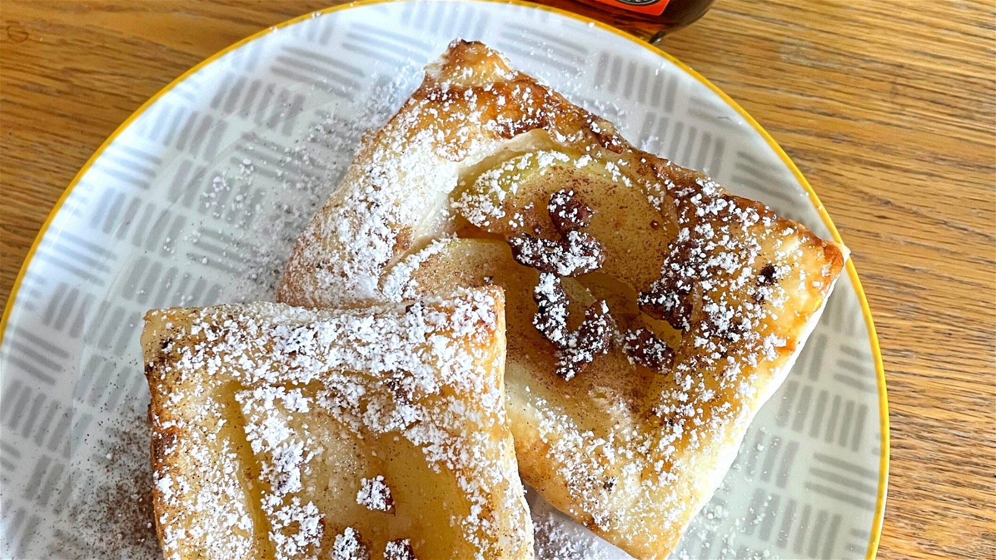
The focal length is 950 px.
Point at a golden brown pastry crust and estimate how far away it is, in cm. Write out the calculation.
Position in the image: (696, 292)
Edges: (373, 137), (748, 419)
Apparent size = sqrt((748 - 373)**2 + (419 - 137)**2) = 469 px
Physical size ~ 11.3 cm
Distance from the camera = focal length * physical size / apparent size = 950 * 11.3 / 469 = 22.9 cm
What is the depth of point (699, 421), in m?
0.222
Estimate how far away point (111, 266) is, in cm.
27.7
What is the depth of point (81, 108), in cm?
29.1
